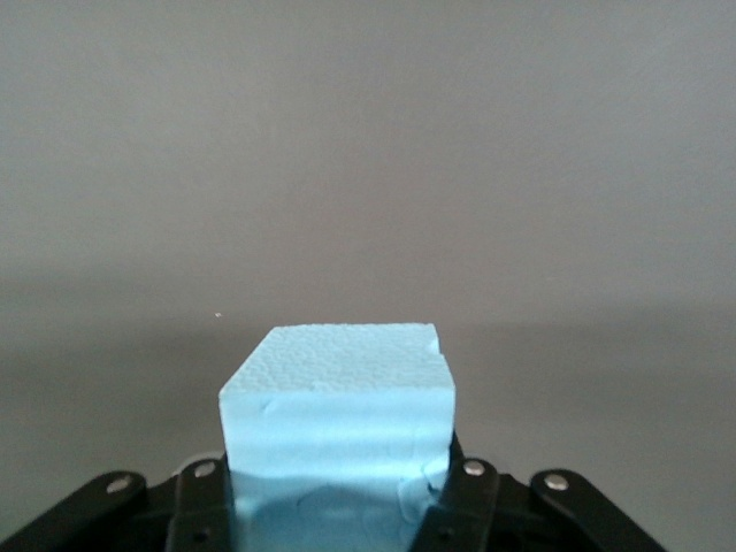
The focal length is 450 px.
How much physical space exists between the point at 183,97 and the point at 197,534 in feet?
1.16

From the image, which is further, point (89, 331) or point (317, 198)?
point (89, 331)

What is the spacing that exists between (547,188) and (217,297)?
29.0 centimetres

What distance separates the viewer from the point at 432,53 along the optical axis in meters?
0.34

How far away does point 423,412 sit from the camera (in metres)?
0.11

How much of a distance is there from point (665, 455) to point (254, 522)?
40.7 centimetres

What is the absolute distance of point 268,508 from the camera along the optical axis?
0.12m

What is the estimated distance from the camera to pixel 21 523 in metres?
0.44

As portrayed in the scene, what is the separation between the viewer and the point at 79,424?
41.8cm

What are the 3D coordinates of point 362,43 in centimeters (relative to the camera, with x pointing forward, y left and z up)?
(34.1, 0.6, 18.1)

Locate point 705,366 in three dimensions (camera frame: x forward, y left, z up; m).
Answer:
(0.372, -0.282, -0.075)

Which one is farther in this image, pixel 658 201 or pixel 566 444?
pixel 566 444

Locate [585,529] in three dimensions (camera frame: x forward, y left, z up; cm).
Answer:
(9.1, -4.4, -5.2)

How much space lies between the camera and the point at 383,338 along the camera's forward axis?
6.02 inches

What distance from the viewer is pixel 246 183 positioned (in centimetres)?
36.7

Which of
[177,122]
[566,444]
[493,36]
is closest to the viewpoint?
[493,36]

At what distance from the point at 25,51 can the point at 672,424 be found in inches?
24.58

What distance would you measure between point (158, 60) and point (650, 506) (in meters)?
0.57

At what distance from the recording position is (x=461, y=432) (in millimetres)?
395

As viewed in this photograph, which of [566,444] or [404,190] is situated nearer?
[404,190]

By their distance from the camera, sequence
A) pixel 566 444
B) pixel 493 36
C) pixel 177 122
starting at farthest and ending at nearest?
pixel 566 444
pixel 177 122
pixel 493 36

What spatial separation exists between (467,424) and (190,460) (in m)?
0.26

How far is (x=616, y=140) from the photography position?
34.3 centimetres
